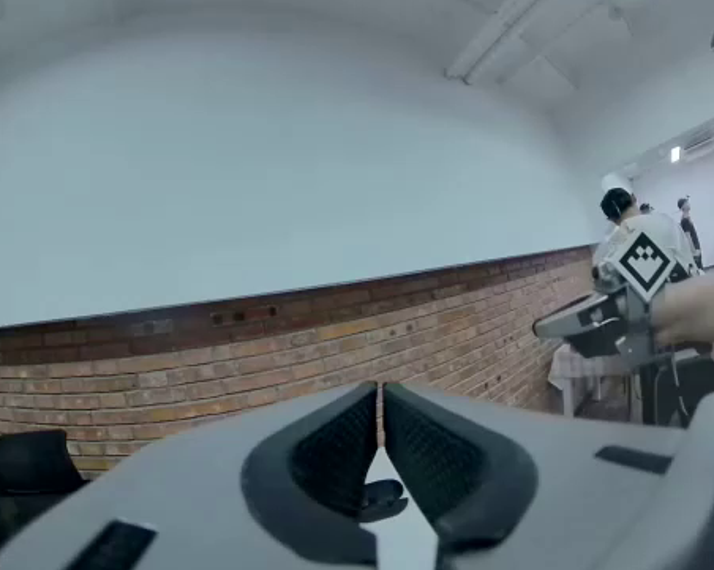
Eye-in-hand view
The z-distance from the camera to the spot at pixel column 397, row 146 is 98.7 cm.
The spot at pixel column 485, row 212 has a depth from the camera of 113.6 cm.
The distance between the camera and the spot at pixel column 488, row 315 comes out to 121.1 cm.
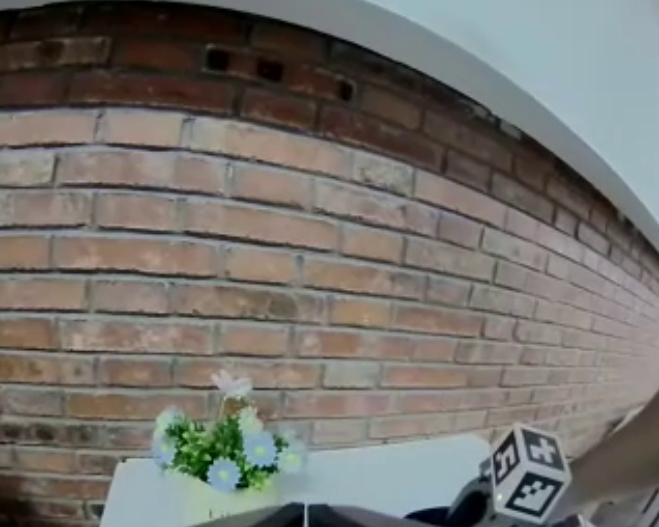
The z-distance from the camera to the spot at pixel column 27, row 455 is 32.2 cm.
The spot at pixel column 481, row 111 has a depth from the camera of 61.4 cm.
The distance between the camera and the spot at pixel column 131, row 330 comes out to 40.3 cm.
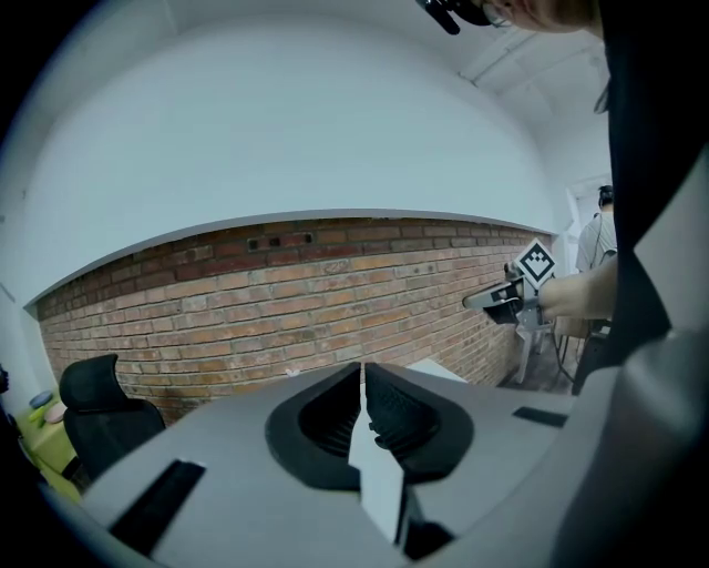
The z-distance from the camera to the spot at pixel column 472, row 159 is 67.5 cm.
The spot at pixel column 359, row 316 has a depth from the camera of 66.7 cm.
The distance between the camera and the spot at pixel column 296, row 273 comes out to 58.4 cm.
